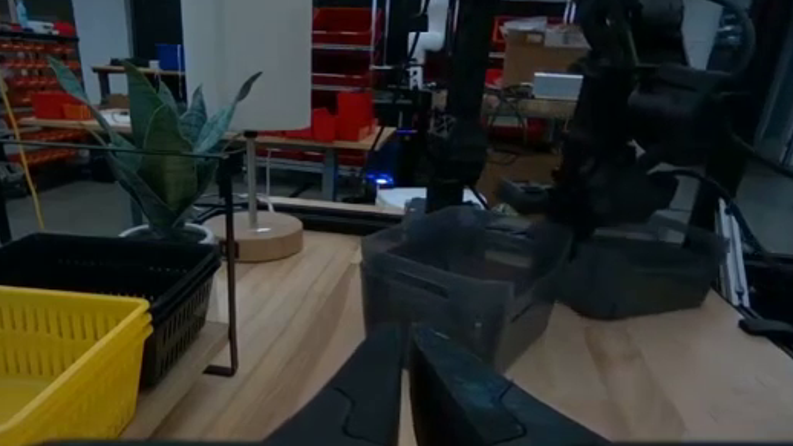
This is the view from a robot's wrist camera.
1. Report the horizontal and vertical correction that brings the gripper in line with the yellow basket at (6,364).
left 8.7 in, then down 3.8 in
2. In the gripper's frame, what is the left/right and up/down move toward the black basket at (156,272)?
left 6.9 in, then down 3.2 in
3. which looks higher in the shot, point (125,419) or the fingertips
the fingertips
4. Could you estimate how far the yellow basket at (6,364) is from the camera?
11.3 in
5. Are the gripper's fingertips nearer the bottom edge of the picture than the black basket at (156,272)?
yes
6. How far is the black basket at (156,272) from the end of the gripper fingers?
12.9 in
